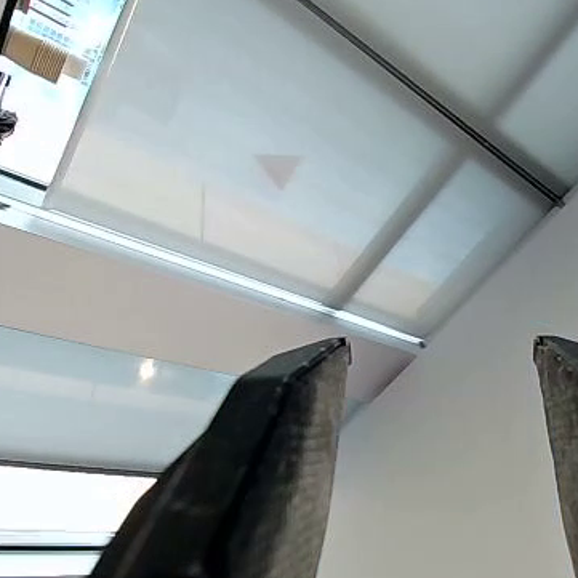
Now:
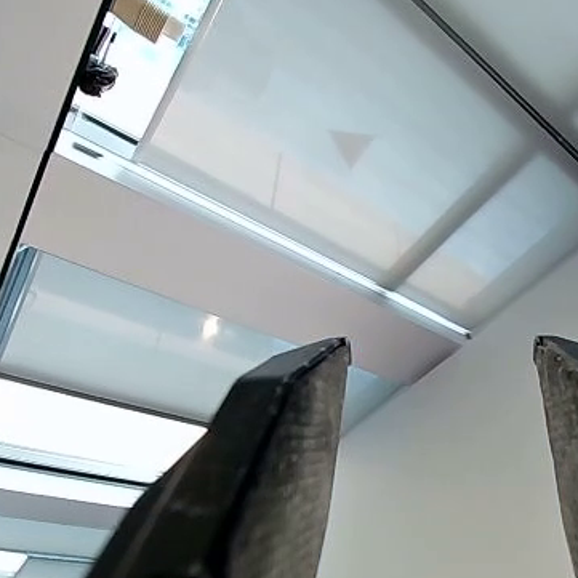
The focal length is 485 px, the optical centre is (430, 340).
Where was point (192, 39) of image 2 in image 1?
[97, 74]
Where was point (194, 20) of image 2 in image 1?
[96, 54]
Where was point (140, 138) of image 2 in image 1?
[49, 183]
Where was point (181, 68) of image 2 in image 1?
[87, 105]
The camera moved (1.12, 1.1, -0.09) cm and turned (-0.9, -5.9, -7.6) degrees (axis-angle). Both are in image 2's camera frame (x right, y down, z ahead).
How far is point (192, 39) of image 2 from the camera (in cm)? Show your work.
Same point in image 1: (97, 74)
Lens distortion: small
Corrected for the turn = (97, 74) rotated by (0.9, 5.9, 7.6) degrees = (199, 43)
Parallax in x = 199 - 192 = 7 px, too small to triangulate
Estimated depth ~ 113.6 cm
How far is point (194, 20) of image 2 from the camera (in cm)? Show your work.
Same point in image 1: (96, 54)
Lens distortion: small
Corrected for the turn = (96, 54) rotated by (0.9, 5.9, 7.6) degrees = (200, 24)
Parallax in x = 200 - 194 = 6 px, too small to triangulate
Estimated depth ~ 115.2 cm
